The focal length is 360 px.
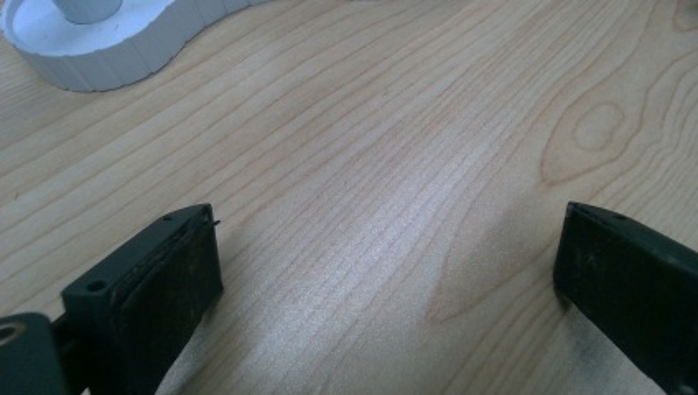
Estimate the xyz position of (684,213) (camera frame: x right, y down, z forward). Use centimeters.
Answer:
(9.8, 0.4, 10.4)

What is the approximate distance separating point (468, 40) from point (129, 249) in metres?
0.133

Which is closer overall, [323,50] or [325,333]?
[325,333]

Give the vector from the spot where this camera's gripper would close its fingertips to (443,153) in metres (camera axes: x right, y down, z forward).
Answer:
(0.020, -0.021, 0.000)

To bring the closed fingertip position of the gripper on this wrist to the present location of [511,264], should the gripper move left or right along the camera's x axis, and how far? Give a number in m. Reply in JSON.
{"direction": "right", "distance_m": 0.035}

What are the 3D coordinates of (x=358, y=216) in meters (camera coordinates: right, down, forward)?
(0.003, 0.005, 0.104)

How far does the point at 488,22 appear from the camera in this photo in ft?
0.467

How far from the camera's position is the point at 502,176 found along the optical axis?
0.359 ft

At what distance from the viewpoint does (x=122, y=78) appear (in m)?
0.125

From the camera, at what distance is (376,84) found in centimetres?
12.7

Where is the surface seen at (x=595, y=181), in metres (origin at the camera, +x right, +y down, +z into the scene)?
(0.075, -0.005, 0.109)

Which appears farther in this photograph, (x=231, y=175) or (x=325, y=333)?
(x=231, y=175)

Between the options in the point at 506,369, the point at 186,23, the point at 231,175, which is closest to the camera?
the point at 506,369

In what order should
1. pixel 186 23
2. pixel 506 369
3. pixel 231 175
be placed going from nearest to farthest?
pixel 506 369, pixel 231 175, pixel 186 23

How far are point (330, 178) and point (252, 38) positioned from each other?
0.071 metres

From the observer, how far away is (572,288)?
0.278ft

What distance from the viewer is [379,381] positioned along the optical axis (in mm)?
84

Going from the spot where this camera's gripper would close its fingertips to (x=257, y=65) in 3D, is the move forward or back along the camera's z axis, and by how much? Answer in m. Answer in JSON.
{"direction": "forward", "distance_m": 0.019}

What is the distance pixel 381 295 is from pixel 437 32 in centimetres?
10.5

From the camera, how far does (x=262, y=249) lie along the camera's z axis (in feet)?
0.327

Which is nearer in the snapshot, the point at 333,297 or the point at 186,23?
the point at 333,297

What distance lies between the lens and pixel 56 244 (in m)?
0.101

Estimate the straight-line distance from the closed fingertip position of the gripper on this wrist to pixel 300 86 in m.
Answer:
0.056

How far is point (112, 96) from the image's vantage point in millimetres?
126

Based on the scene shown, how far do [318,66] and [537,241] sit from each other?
0.094m

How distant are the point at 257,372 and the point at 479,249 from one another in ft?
0.216

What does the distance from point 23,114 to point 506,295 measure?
0.165 meters
